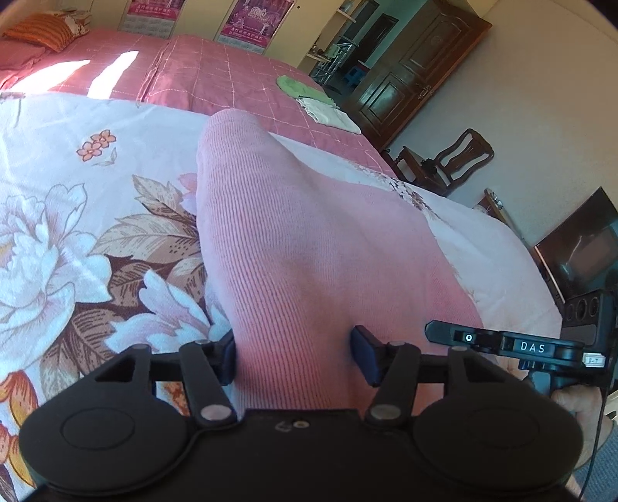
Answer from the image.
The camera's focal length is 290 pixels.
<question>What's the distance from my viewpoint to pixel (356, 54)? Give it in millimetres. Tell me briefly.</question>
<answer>The distance between the lens and pixel (356, 54) is 4532 millimetres.</answer>
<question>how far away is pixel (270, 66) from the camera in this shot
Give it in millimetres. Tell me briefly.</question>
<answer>The camera sees pixel (270, 66) at a depth of 1315 millimetres.</answer>
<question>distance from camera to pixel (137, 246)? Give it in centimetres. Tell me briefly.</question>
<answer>Along the camera's viewing axis, pixel (137, 246) is 14.5 centimetres out.</answer>
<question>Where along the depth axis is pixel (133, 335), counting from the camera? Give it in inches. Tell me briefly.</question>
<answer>Pixel (133, 335) has a depth from the camera of 4.7 inches.</answer>
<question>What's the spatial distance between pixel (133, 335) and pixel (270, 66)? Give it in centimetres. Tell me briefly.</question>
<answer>Taking depth into account, pixel (133, 335) and pixel (270, 66) are 163.5 centimetres apart.</answer>
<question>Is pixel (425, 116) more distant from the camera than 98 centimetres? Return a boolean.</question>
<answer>true</answer>
